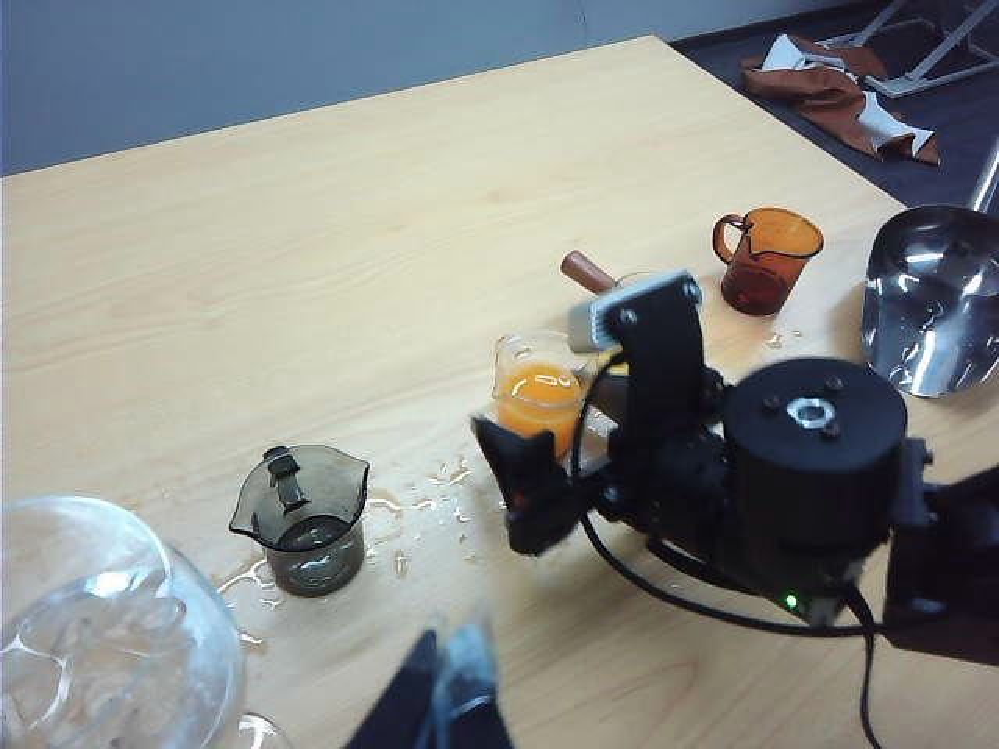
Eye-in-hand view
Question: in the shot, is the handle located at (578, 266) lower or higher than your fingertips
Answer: higher

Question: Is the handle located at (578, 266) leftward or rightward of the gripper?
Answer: right

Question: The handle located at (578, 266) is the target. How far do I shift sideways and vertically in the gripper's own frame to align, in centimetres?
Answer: 5.1 cm to the right and 9.4 cm down

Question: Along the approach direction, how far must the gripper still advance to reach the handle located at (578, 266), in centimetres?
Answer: approx. 40.9 cm

